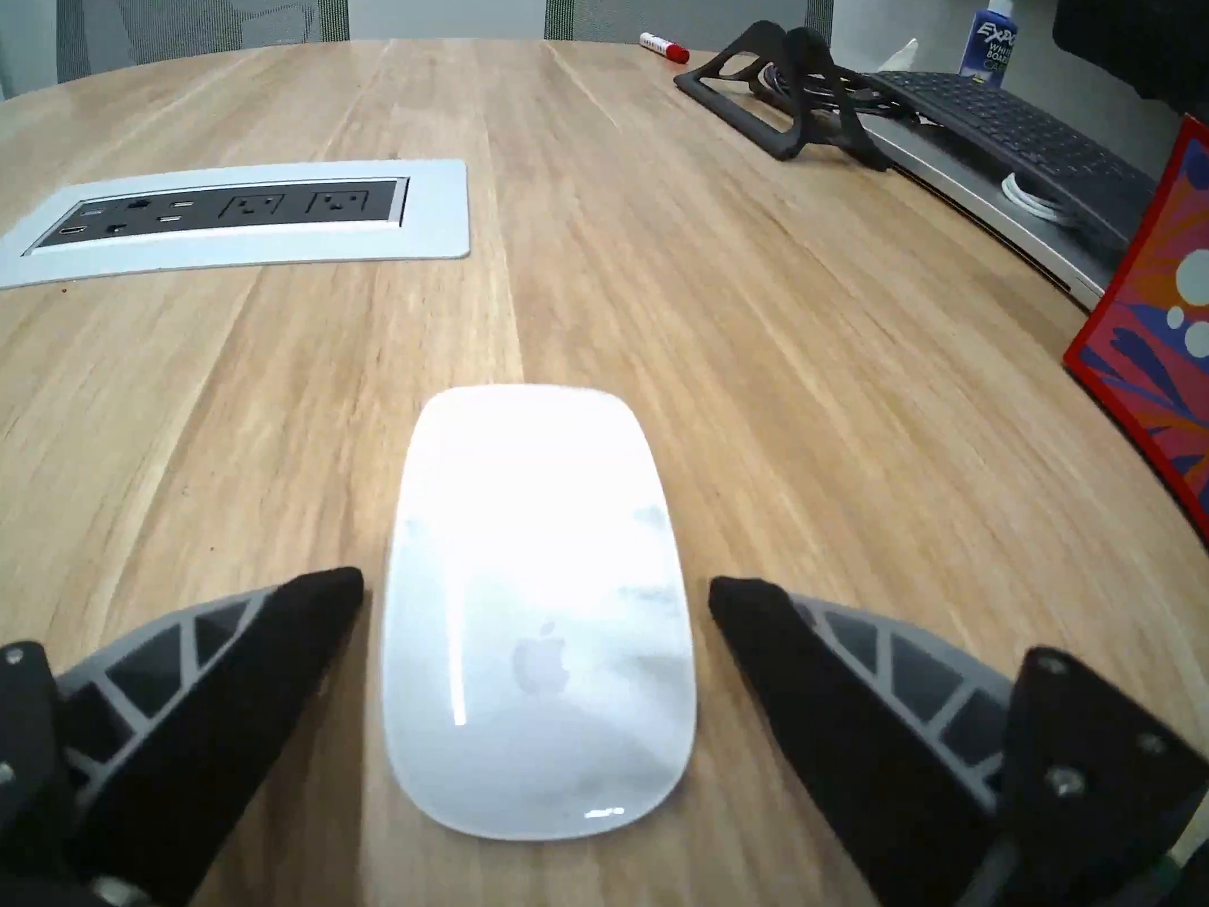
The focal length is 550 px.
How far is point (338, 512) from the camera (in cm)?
13.3
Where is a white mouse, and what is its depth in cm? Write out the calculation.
Position in the image: (538, 607)
Opposite edges: (383, 612), (689, 612)
Span in pixels = 689 - 383 = 306 px
True span ≈ 5.8 cm
Depth = focal length · true span / span in pixels = 550 · 5.8 / 306 = 10.4 cm
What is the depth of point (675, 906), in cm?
7.9
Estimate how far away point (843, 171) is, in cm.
35.3
